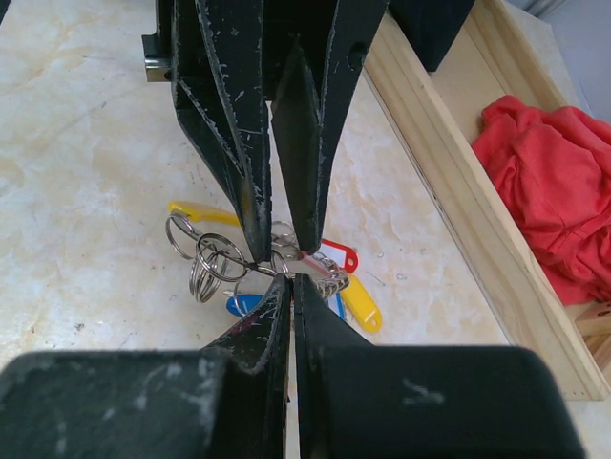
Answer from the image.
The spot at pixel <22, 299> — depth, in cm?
19.9 centimeters
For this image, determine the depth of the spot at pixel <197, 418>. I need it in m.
0.030 meters
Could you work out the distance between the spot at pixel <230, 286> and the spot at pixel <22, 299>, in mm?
114 millimeters
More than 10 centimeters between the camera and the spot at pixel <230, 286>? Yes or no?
Yes
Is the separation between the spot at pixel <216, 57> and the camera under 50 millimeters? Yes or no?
No
